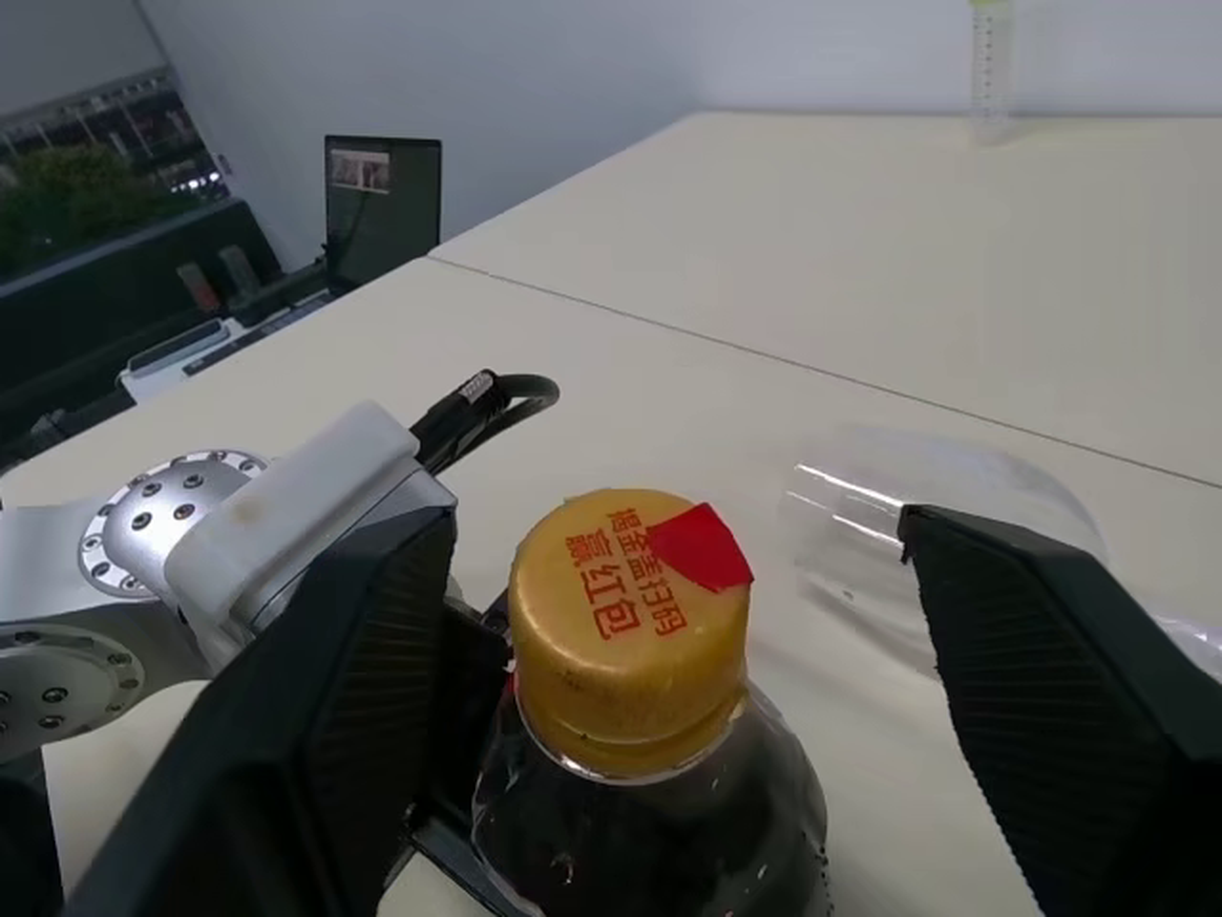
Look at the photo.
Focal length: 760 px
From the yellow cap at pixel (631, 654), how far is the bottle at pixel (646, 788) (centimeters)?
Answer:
2.6 cm
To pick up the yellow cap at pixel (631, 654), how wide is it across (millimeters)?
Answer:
27 mm
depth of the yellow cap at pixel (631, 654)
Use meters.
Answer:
0.081 m
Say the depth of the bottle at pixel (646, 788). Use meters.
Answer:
0.097 m
